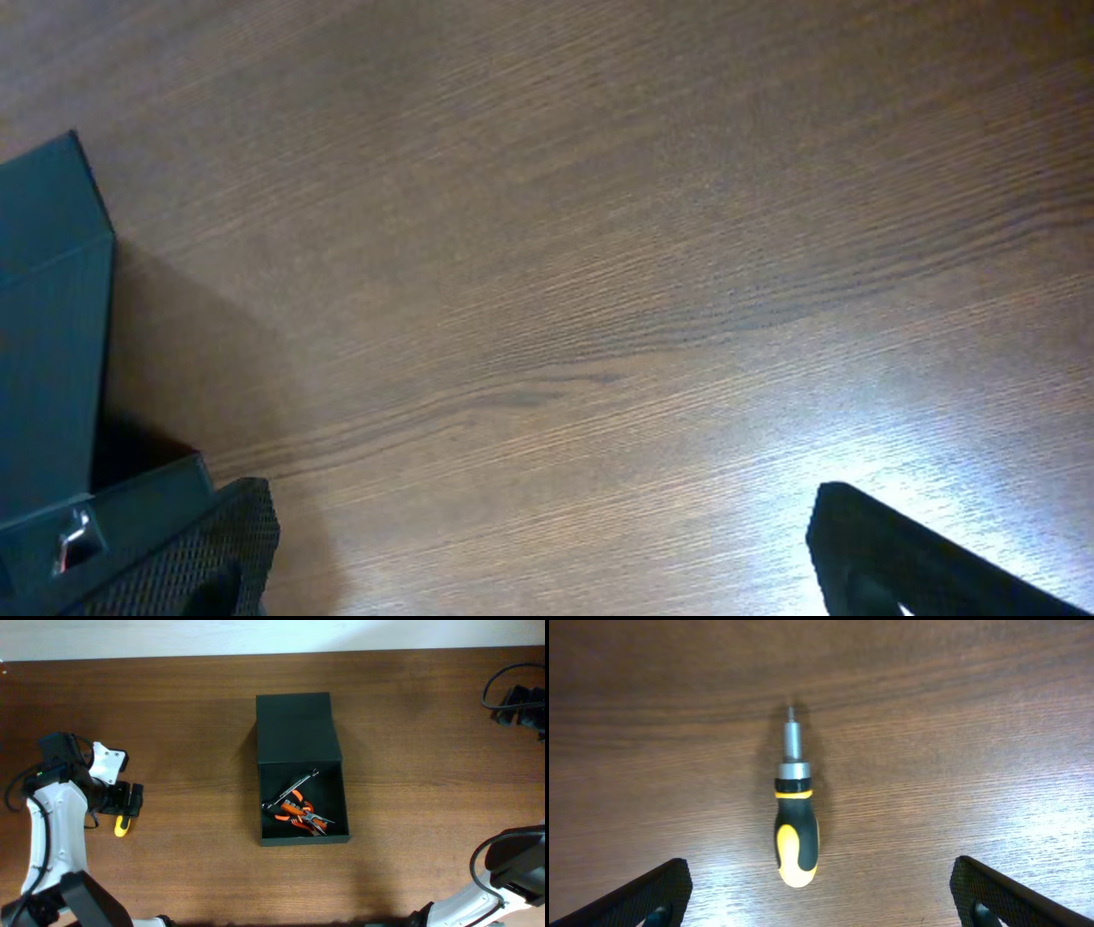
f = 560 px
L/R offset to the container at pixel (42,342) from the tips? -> Left 13.3in.
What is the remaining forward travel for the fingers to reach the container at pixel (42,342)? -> 9.9in.
